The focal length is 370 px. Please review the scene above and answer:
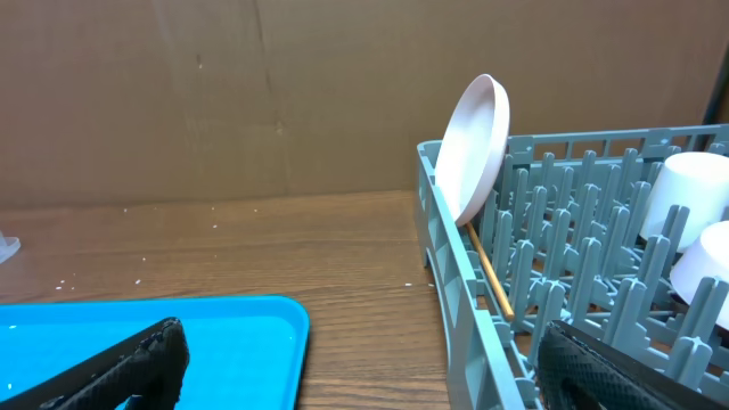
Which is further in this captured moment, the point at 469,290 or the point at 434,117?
the point at 434,117

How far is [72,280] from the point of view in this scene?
1.489 feet

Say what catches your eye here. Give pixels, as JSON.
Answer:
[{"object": "grey pegged plastic dish rack", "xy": [456, 297]}]

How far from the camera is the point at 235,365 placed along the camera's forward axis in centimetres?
31.8

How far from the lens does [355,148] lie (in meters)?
0.606

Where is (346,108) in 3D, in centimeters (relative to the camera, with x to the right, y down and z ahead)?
(-2.3, -14.8, 57.8)

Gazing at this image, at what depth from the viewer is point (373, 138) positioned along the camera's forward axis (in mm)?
598

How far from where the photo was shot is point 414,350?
321mm

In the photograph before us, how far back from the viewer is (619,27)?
0.521m

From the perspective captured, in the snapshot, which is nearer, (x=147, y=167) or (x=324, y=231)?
(x=324, y=231)

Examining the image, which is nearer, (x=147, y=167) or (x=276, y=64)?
(x=276, y=64)

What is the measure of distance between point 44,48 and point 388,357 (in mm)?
659

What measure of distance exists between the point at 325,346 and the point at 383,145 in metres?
0.357

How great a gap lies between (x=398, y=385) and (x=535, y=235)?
0.235 metres

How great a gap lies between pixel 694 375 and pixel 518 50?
18.13 inches

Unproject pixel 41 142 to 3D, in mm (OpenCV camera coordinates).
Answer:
(-538, -102, 616)

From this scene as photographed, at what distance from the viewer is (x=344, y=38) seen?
534 mm

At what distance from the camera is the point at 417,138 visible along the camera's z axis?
59.6 centimetres
